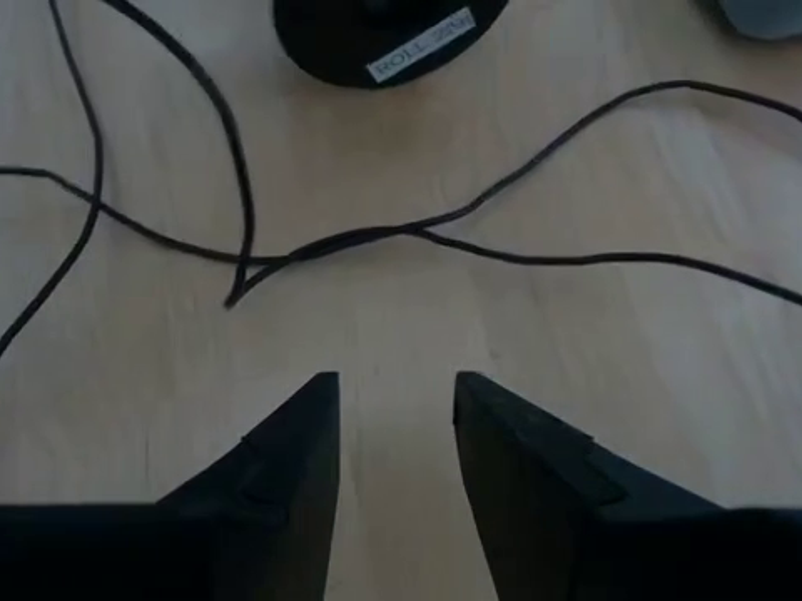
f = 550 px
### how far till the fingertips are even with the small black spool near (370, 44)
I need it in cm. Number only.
7.1

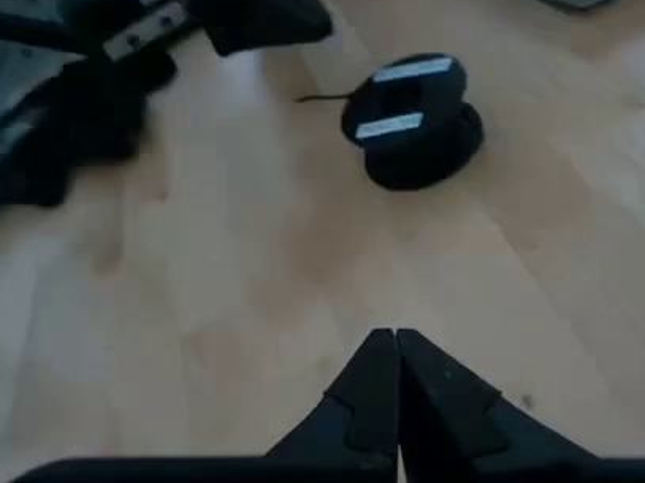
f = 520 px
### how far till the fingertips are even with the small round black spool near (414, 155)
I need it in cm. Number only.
16.3

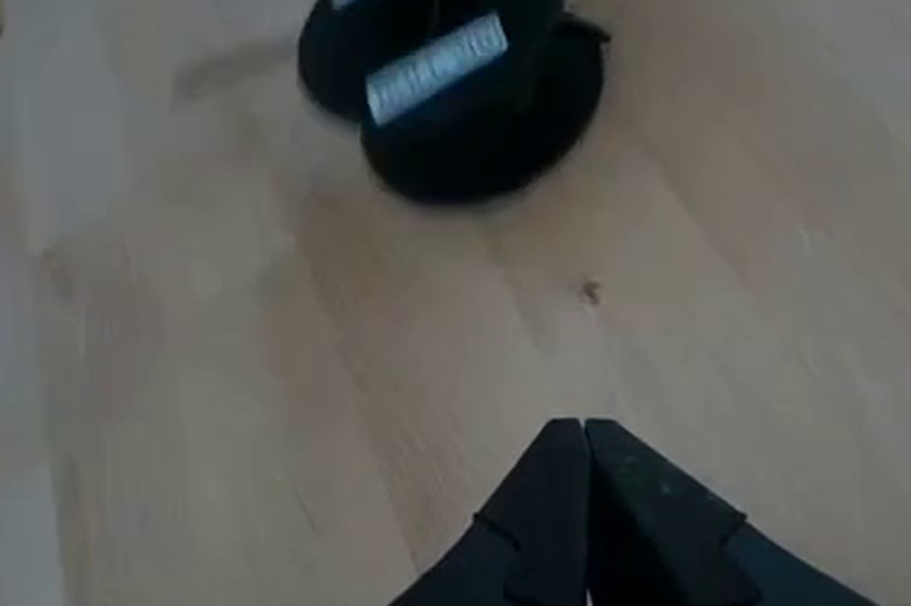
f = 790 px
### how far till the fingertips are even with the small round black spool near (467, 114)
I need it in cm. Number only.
7.2

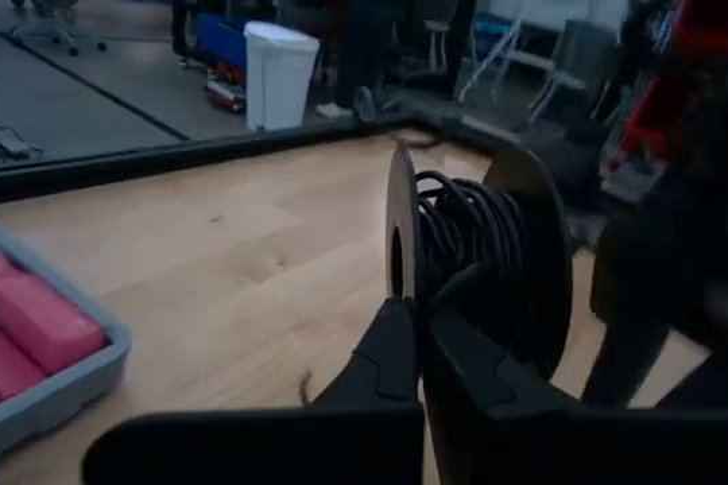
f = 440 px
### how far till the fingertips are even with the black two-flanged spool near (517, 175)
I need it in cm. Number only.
3.9

